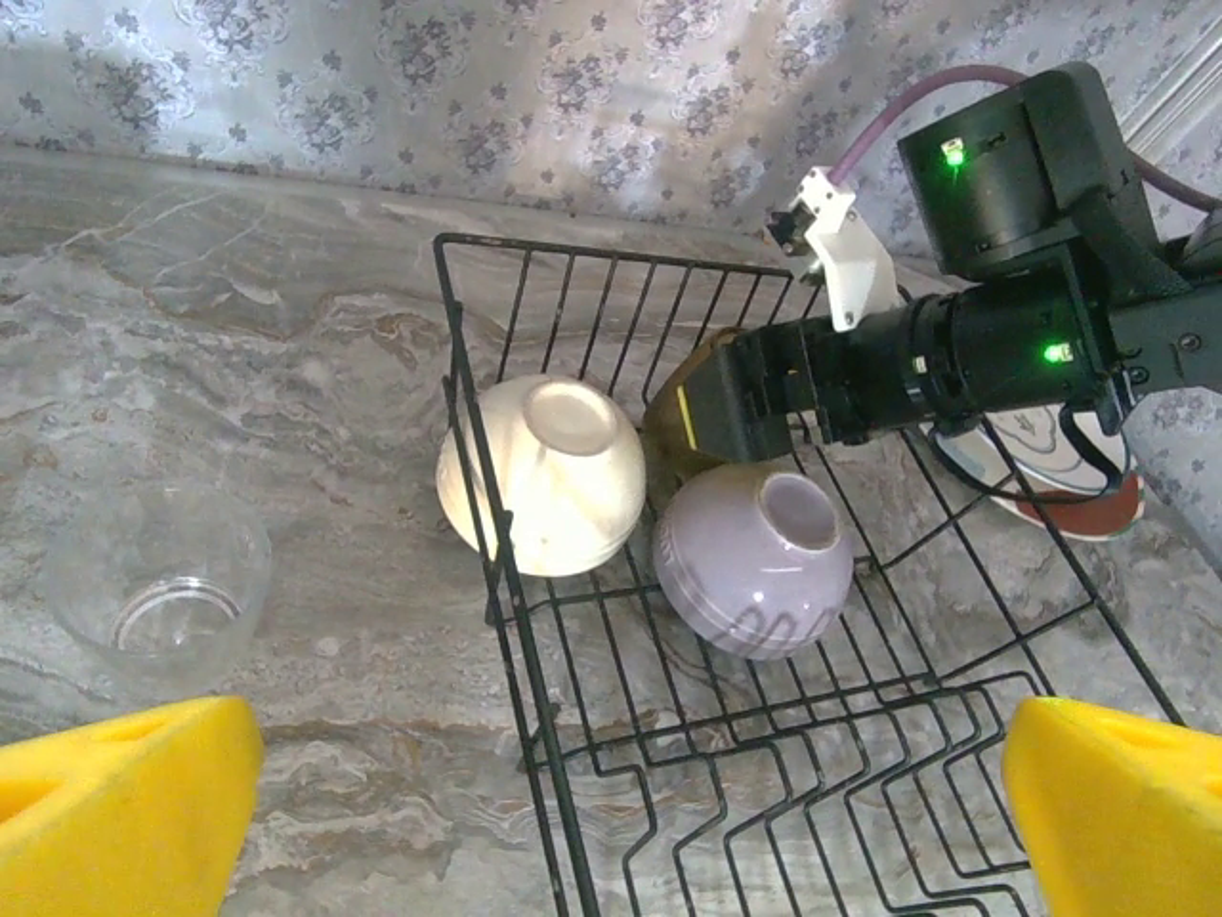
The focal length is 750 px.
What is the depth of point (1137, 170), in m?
0.30
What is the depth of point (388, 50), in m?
0.50
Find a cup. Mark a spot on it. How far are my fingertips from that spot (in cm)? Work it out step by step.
Where the fingertips would meet: pixel (630, 741), depth ≈ 9.3 cm
Cup: pixel (159, 572), depth ≈ 34.9 cm
Ahead = object depth − fingertip depth = 34.9 − 9.3 = 25.6 cm
Right of the fingertips ≈ -21.8 cm
Down from the fingertips ≈ 1.8 cm
Total distance = √(ahead² + right² + down²) = √(25.6² + (-21.8)² + 1.8²) = 33.7 cm
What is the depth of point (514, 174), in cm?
61.2
